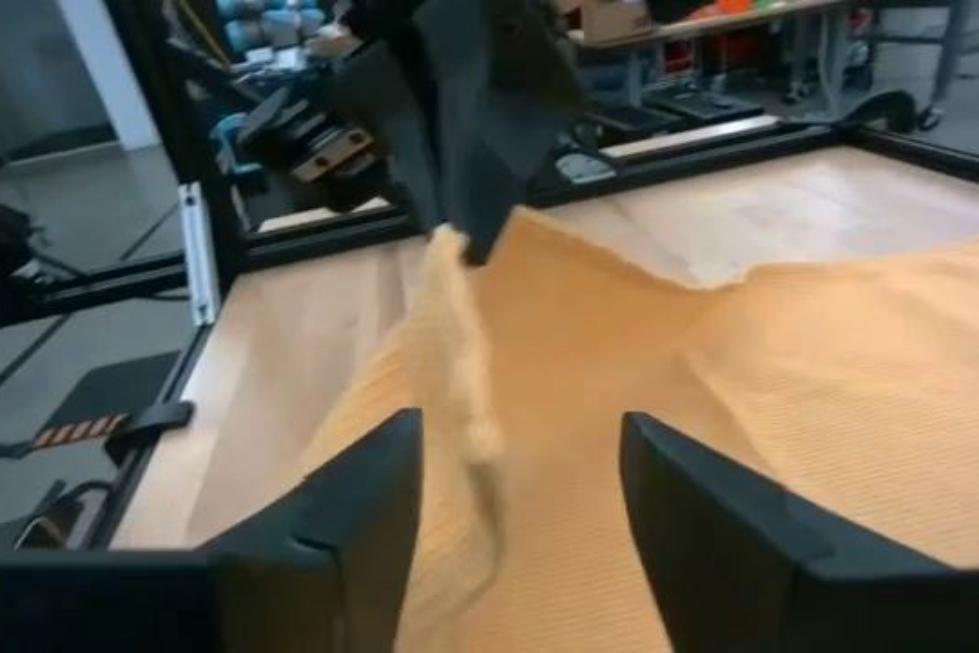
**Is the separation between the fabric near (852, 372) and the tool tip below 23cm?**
no

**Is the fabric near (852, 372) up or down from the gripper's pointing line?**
down

